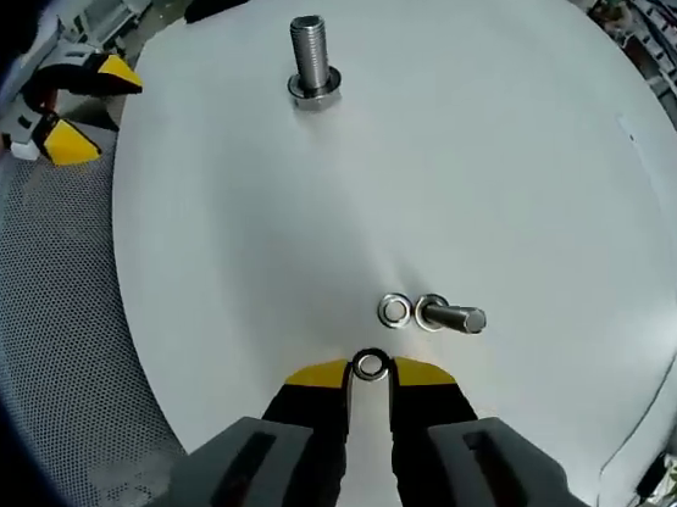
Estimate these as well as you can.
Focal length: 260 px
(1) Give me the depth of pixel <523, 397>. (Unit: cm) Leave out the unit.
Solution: 12.4
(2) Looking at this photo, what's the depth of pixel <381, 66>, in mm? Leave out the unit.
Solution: 170
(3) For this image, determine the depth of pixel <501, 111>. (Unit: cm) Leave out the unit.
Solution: 15.9
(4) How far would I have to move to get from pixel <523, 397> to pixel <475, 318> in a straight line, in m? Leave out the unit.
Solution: 0.124
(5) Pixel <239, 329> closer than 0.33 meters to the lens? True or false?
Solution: true
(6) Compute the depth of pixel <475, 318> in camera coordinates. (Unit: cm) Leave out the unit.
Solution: 7.7
